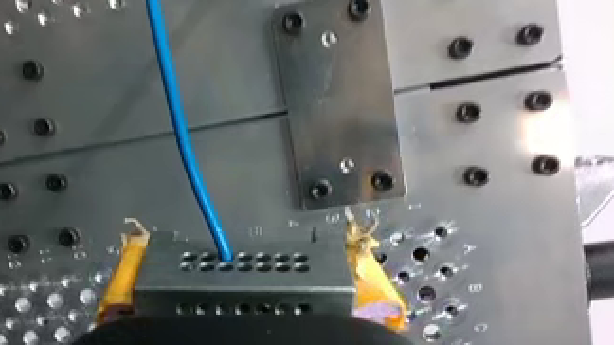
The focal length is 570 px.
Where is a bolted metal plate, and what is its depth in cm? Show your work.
Position in the image: (328, 27)
Edge pixels: (288, 106), (391, 91)
Apparent size = √((391 - 288)² + (106 - 91)²) = 104 px
Real size ≈ 4.9 cm
Depth = focal length · real size / apparent size = 570 · 4.9 / 104 = 26.9 cm
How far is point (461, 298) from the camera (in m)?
0.28
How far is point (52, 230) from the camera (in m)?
0.32
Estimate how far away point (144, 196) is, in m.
0.30
